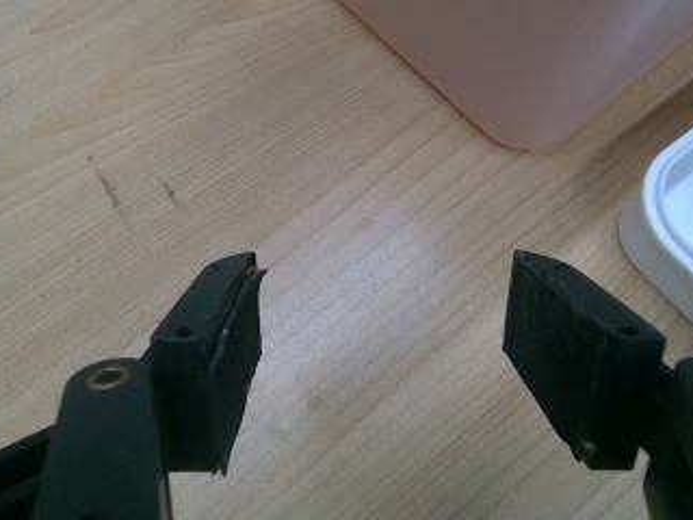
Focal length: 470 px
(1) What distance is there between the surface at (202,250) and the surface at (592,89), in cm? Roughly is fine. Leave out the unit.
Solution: 15
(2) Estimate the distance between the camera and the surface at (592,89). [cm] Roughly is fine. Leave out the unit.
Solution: 16
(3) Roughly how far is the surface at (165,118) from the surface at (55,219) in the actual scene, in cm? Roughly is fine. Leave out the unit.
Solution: 6
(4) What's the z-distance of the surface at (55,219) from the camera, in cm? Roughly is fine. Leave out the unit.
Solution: 19
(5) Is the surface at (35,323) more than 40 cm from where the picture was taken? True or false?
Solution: false
